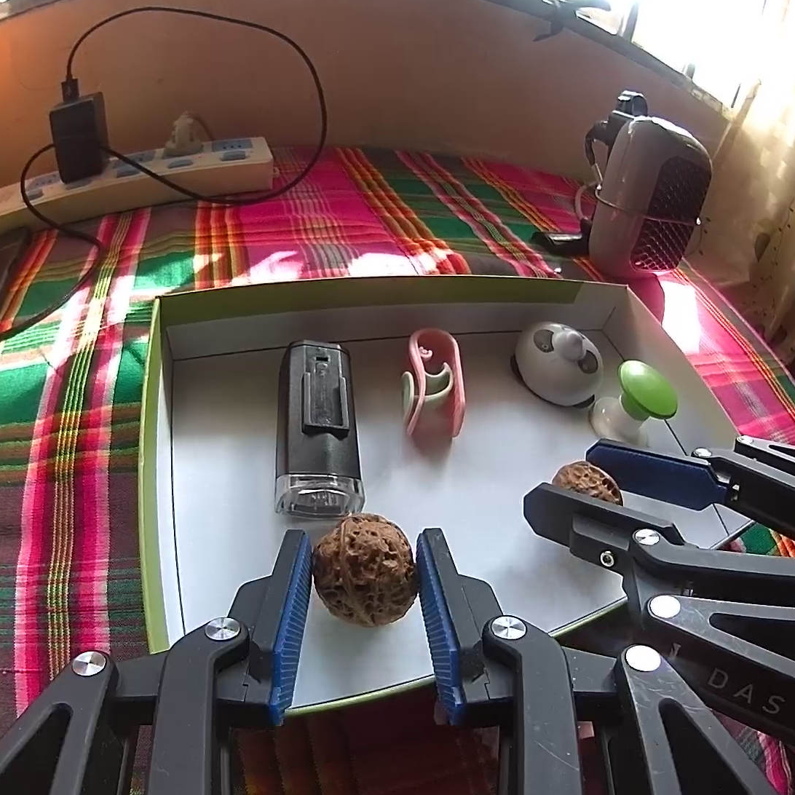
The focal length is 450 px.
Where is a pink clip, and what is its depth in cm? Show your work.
Pixel: (432, 385)
Endpoints: (402, 383), (463, 383)
Size in pixels = 463 - 402 = 61 px
Real size: about 2.4 cm
Depth = focal length * real size / size in pixels = 450 * 2.4 / 61 = 17.7 cm
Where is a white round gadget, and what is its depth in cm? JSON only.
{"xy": [558, 362], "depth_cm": 18.9}
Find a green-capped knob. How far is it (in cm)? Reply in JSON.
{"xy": [646, 395], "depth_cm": 16.5}
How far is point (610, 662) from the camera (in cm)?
6.9
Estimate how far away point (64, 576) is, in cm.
12.1
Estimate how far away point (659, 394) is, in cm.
16.7
